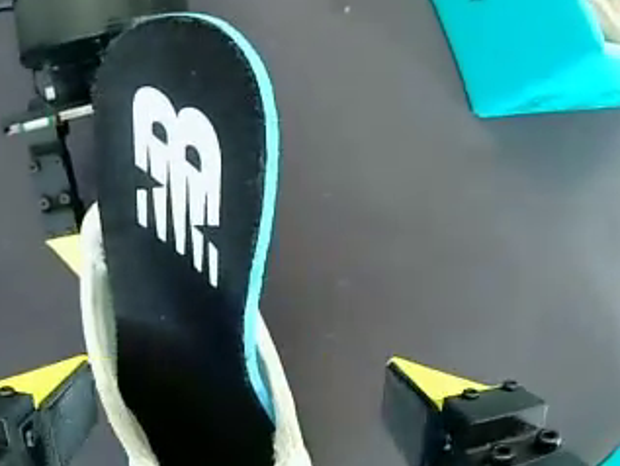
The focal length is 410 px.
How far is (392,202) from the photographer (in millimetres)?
288

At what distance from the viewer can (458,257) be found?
30.0cm

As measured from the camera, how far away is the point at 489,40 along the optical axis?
0.269m

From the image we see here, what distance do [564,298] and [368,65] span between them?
10.71 inches

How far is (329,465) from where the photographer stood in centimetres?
26.4

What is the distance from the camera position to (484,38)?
0.903 ft

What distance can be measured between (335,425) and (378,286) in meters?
0.102

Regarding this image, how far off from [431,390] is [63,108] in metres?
0.198

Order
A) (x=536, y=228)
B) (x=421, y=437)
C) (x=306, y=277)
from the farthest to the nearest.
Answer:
(x=536, y=228) > (x=306, y=277) > (x=421, y=437)

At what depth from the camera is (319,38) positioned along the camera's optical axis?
285 millimetres

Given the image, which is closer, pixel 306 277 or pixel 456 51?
pixel 306 277

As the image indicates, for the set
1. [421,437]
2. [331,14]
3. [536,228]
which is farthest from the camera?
[536,228]

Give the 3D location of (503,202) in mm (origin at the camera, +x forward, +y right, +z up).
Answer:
(316, 162, 23)

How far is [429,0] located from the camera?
316 mm

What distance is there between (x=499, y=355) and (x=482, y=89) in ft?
0.698

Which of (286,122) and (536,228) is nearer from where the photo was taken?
(286,122)

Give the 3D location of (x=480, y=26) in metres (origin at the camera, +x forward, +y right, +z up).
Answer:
(0.273, 0.139, 0.156)

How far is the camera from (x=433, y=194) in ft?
0.977

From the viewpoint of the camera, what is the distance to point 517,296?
31.4cm

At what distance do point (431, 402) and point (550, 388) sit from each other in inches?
12.83

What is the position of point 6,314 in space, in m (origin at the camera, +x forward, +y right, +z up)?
(0.214, -0.197, -0.057)

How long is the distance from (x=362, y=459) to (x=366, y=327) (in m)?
0.101

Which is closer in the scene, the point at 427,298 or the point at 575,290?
the point at 427,298
